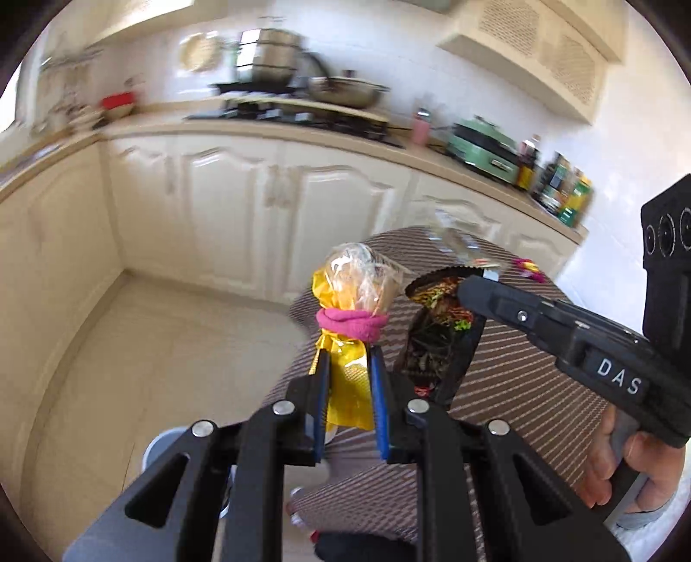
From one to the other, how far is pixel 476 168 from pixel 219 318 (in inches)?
47.72

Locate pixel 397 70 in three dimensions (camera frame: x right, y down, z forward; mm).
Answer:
(227, -994, 899)

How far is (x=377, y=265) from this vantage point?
12.7cm

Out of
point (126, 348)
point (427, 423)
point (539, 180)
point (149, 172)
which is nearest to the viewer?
point (427, 423)

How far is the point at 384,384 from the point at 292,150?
2.509 ft

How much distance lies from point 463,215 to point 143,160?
1163 millimetres

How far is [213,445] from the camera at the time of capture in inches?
2.35

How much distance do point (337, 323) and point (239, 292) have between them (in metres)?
1.069

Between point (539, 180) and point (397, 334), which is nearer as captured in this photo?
point (397, 334)

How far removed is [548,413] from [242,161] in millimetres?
930

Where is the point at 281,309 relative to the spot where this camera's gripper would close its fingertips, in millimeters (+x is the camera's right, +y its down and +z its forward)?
(-292, 58, 1024)

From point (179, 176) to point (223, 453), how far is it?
969mm

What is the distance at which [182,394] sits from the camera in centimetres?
77.2

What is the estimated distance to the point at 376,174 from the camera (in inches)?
29.05

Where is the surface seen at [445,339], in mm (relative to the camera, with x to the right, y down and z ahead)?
(55, 29, 140)

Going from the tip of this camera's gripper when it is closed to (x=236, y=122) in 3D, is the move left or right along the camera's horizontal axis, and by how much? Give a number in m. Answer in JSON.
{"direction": "left", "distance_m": 0.333}

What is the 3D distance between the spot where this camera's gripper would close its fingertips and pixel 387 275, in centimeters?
4.6

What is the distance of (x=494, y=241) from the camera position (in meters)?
0.857

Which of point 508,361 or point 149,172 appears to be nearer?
point 508,361

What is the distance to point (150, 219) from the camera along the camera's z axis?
84.1 cm

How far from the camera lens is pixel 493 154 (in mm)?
755

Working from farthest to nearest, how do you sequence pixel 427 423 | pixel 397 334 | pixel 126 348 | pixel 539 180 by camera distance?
pixel 539 180 > pixel 126 348 > pixel 397 334 > pixel 427 423

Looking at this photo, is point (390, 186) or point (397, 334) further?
point (390, 186)

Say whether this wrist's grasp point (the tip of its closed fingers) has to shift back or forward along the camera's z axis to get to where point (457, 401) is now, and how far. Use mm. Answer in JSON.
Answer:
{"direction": "forward", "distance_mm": 98}

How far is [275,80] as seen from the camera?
0.738 meters

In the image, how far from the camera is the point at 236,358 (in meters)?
0.958

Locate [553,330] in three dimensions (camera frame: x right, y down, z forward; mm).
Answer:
(89, 18, 88)
